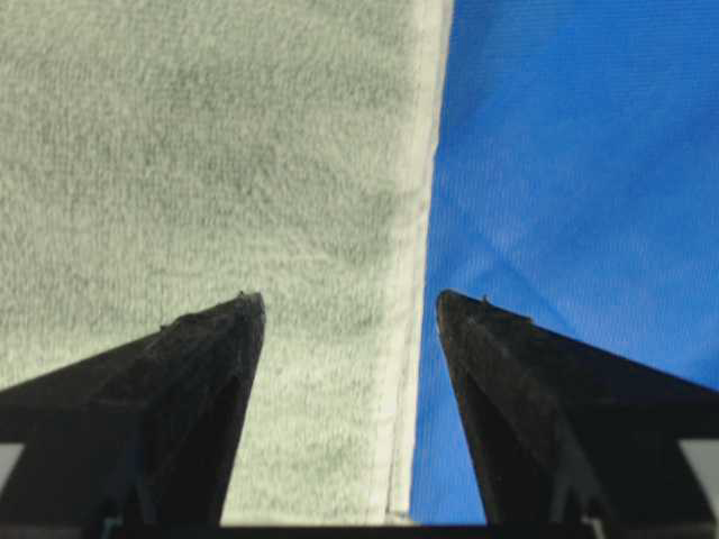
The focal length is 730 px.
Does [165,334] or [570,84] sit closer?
[165,334]

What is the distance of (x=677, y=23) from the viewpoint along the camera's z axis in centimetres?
22.0

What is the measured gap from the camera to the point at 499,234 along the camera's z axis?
0.226 m

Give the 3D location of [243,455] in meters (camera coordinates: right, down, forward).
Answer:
(-0.035, 0.054, 0.227)

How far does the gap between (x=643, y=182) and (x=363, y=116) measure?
9.2 cm

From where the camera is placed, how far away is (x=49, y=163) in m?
0.202

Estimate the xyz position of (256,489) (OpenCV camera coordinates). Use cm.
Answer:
(-3.1, 6.6, 22.9)

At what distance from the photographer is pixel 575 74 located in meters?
0.219

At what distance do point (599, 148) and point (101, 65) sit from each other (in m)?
0.148

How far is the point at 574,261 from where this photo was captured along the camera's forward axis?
232 millimetres

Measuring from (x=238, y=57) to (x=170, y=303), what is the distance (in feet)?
0.240

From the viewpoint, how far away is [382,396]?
0.231 meters

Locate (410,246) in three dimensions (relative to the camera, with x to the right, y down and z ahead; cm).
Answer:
(1.7, -1.0, 22.3)

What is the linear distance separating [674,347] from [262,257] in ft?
0.459

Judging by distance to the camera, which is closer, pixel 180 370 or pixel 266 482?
pixel 180 370

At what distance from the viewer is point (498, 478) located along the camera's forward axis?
11.9cm

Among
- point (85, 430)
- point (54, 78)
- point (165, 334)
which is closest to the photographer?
point (85, 430)

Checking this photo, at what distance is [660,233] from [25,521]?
20.9 centimetres

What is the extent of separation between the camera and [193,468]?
0.397ft

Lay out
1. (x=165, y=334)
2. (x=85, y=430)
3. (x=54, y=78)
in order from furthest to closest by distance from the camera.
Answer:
(x=54, y=78)
(x=165, y=334)
(x=85, y=430)

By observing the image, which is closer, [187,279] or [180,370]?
[180,370]

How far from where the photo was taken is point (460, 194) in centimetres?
22.2

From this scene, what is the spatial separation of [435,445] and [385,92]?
113mm
